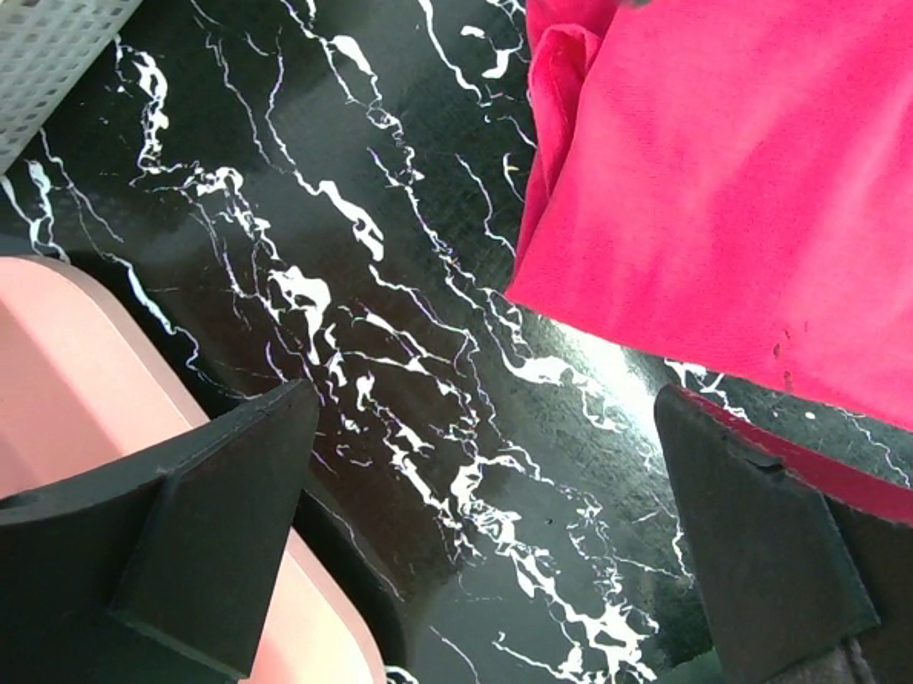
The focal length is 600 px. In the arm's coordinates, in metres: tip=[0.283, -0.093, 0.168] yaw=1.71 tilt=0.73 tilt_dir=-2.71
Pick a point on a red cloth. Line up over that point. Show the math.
Red cloth: at (752, 201)
Going straight down, the gripper lands at: (561, 314)
Offset right in the picture: about 0.078 m
Offset up in the picture: about 0.052 m
Picture right, in the arm's axes = (cos(yaw), sin(yaw)) = (cos(1.71), sin(1.71)) = (-0.139, 0.990)
Picture up, in the arm's axes = (-sin(yaw), cos(yaw)) = (-0.990, -0.139)
Move = offset right * picture right + offset up * picture up = 0.078 * (-0.139, 0.990) + 0.052 * (-0.990, -0.139) = (-0.062, 0.070) m
Goal = tip + move = (0.283, -0.093) + (-0.062, 0.070) = (0.221, -0.023) m
Distance to move = sqrt((-0.062)^2 + 0.070^2) = 0.094 m
Already lined up (within 0.02 m)? 0.094 >= 0.02, so no
